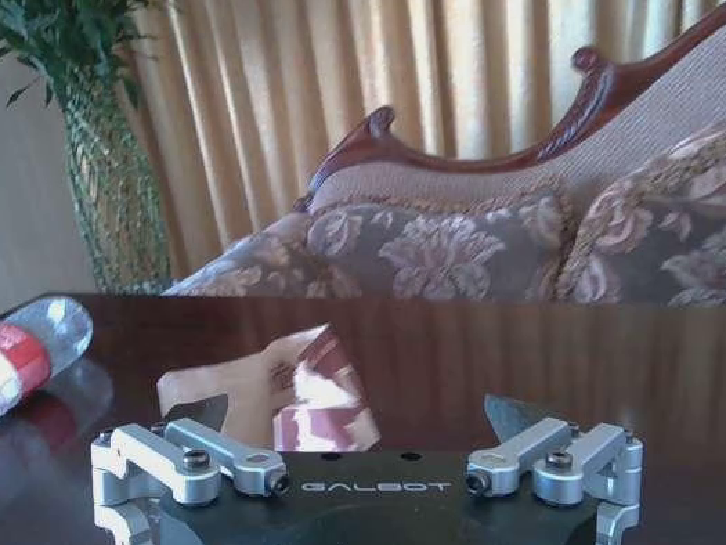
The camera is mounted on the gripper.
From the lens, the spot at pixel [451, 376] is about 36.2 cm away.
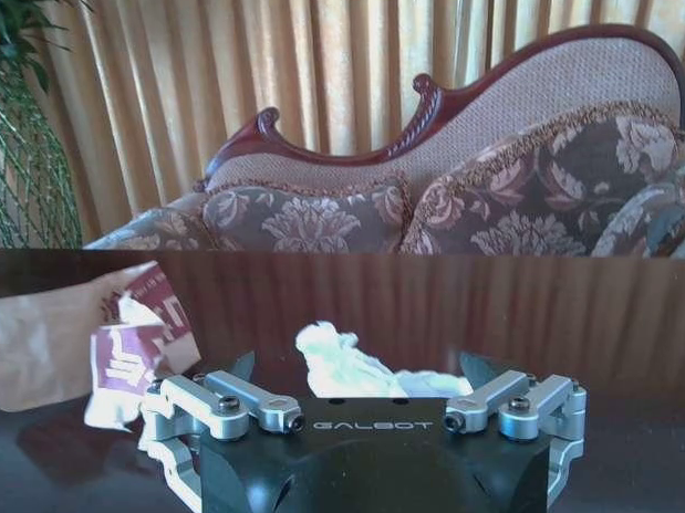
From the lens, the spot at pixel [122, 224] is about 247.4 cm away.
